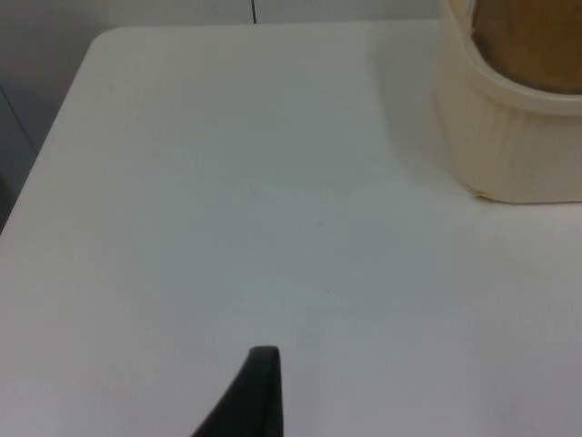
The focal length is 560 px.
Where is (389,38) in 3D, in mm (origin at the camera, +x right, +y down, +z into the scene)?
(122, -243, 720)

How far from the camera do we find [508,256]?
0.481 metres

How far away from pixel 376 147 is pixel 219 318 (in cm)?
25.1

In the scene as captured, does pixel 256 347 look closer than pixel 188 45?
Yes

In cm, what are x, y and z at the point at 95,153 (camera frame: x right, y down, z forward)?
(-21.0, -7.9, 59.1)

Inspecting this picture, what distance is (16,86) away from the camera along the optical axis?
837 mm

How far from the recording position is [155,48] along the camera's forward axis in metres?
0.725

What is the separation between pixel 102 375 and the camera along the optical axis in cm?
41.9

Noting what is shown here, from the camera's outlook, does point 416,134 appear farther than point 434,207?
Yes

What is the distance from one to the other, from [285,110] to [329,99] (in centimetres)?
5.4

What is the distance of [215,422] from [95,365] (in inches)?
14.72

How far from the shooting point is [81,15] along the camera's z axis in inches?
29.48

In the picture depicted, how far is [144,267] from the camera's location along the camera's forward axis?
0.486 metres

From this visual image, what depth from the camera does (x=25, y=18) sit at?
75.3 cm

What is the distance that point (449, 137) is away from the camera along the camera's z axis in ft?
1.867

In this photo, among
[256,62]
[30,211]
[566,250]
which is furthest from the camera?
[256,62]

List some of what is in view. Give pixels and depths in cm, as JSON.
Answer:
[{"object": "white table", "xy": [227, 200], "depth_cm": 53.7}, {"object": "cream ribbed box", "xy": [509, 127], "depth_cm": 45.3}]

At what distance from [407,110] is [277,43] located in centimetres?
21.0
